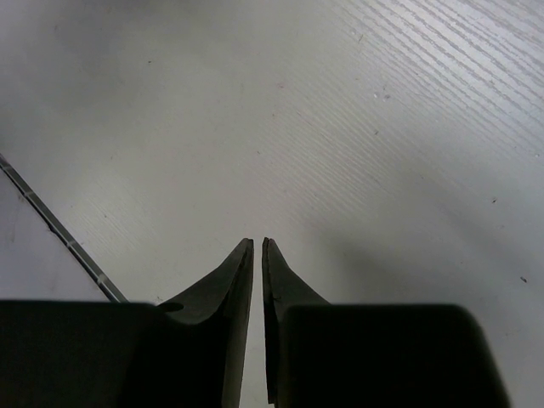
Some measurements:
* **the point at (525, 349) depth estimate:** 209 millimeters.
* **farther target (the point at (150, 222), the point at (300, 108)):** The point at (150, 222).
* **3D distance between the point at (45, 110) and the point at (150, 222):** 191 millimeters.
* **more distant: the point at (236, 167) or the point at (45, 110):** The point at (45, 110).
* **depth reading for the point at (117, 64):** 312 millimeters.
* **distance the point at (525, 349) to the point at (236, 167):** 237 millimeters.
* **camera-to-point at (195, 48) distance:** 270 millimeters.
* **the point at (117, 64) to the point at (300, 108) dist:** 192 millimeters.
